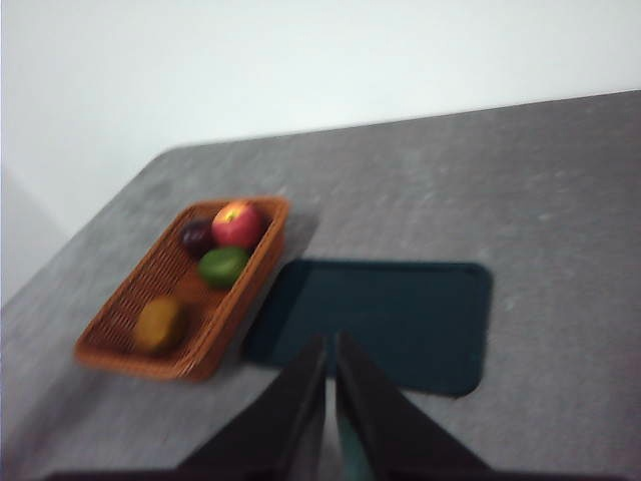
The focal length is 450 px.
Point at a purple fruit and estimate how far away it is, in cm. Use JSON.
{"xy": [196, 239], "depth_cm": 62.1}
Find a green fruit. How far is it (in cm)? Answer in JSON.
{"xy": [221, 266], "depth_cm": 56.9}
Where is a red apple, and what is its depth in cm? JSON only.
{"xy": [238, 222], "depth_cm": 59.6}
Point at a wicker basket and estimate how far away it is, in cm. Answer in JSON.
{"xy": [165, 271], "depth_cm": 63.7}
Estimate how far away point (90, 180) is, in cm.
127.0
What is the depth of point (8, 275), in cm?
138.5
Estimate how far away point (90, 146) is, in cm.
115.9
